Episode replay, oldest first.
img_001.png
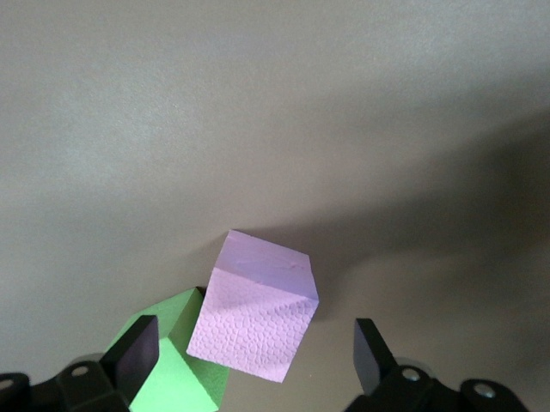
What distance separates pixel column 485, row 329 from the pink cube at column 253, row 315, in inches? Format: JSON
{"value_in": 7.5}
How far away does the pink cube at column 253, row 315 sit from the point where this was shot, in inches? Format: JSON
{"value_in": 7.1}
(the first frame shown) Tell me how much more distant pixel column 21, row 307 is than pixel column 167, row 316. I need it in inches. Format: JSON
{"value_in": 1.5}
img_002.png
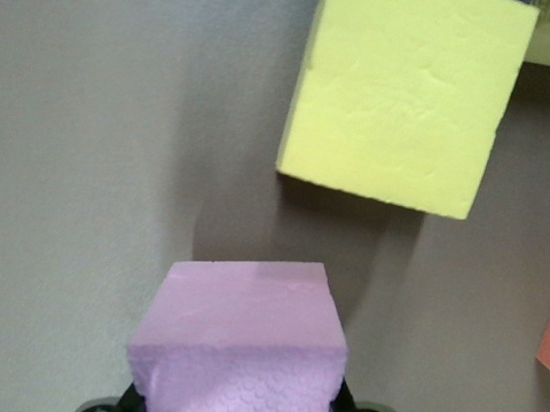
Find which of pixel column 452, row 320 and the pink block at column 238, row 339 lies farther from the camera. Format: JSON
{"value": "pixel column 452, row 320"}
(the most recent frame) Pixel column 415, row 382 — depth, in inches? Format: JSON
{"value_in": 8.0}
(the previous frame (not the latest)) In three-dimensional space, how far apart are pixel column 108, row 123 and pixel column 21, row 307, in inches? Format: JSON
{"value_in": 6.6}
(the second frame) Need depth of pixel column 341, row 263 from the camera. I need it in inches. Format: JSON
{"value_in": 7.6}
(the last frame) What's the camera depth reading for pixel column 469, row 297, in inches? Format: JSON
{"value_in": 7.8}
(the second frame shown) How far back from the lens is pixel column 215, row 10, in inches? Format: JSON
{"value_in": 7.0}
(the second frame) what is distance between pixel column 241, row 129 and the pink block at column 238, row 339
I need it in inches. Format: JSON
{"value_in": 3.7}
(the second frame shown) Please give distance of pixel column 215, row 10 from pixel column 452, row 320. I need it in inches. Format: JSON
{"value_in": 6.6}
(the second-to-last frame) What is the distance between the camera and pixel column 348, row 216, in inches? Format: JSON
{"value_in": 9.2}
